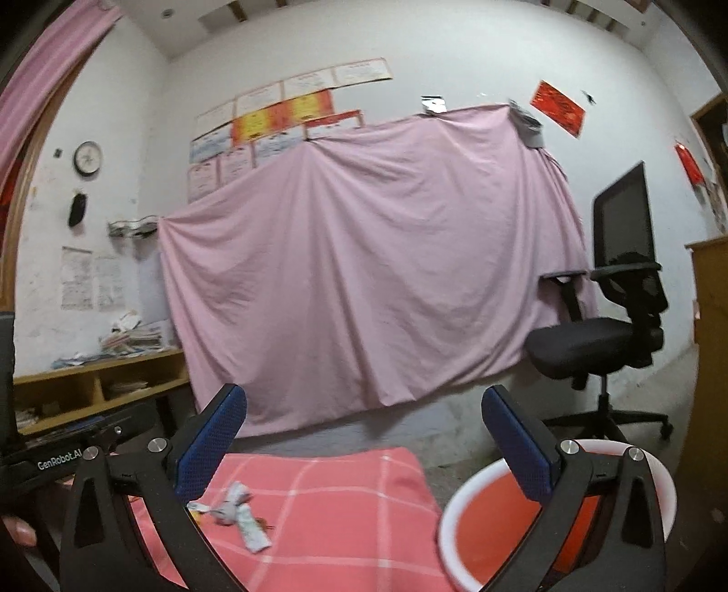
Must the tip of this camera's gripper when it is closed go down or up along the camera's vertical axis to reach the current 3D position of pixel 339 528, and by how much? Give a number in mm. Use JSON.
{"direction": "down", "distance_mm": 173}

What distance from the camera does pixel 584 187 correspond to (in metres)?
0.94

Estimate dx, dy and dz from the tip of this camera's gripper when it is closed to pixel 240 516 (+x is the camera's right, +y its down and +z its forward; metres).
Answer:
(-0.125, 0.182, 0.077)

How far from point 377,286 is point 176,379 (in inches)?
38.40

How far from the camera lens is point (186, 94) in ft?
3.94

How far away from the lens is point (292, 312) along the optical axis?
1054 millimetres

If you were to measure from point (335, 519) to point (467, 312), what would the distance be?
889mm

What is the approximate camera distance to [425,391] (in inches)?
38.74

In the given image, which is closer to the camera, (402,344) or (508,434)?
(508,434)

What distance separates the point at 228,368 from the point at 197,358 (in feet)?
0.54

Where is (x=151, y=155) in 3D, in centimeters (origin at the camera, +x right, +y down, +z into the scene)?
(-131.8, -93.4, 120.3)

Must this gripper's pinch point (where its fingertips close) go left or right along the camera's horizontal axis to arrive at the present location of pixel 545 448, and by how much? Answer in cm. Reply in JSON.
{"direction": "right", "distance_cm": 5.4}

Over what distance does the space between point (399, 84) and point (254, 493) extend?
5.133 feet

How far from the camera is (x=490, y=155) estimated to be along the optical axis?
3.269 feet

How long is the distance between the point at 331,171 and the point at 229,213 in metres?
0.48

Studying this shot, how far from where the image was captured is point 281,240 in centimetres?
107.3

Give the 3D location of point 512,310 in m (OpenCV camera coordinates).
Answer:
(0.581, 0.024, 0.959)

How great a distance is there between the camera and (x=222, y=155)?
113.9cm

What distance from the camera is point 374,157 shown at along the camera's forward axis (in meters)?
1.04

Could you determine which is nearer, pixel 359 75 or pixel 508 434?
pixel 508 434

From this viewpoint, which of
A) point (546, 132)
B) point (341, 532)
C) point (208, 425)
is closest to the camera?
point (208, 425)

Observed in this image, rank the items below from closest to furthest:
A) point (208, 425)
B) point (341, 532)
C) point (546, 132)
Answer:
point (208, 425), point (341, 532), point (546, 132)

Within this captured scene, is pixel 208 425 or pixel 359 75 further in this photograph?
pixel 359 75

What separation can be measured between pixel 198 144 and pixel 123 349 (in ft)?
3.67

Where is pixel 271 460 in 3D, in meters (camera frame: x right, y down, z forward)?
(-0.134, 0.234, 0.358)

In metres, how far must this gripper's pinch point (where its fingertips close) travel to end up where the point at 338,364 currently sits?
0.91

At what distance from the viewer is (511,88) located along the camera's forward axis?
100.0 centimetres
